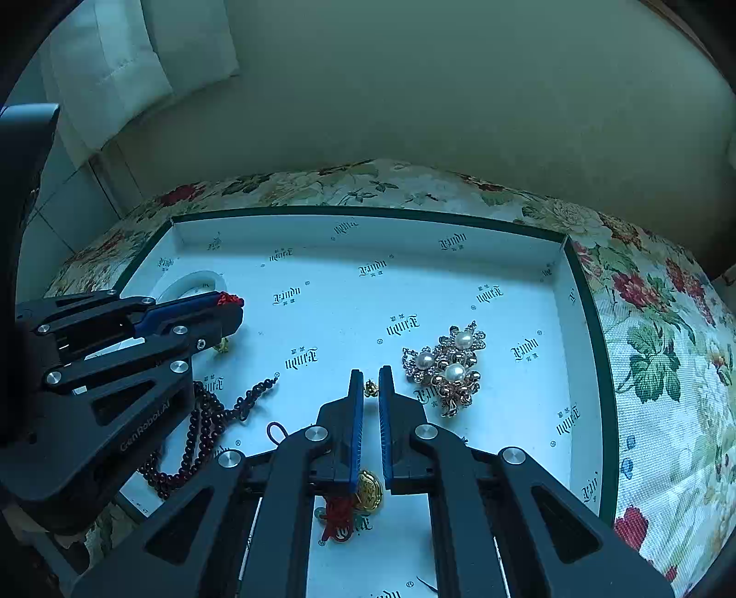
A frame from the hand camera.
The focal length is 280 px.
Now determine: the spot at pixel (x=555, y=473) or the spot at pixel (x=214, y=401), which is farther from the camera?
The spot at pixel (x=214, y=401)

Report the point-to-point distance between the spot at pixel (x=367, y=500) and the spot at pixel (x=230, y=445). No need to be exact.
Around 8cm

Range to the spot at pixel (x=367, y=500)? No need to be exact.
Around 10cm

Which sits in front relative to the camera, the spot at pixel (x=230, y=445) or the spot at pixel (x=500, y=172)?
The spot at pixel (x=230, y=445)

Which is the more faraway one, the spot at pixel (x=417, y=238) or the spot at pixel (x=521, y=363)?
The spot at pixel (x=417, y=238)

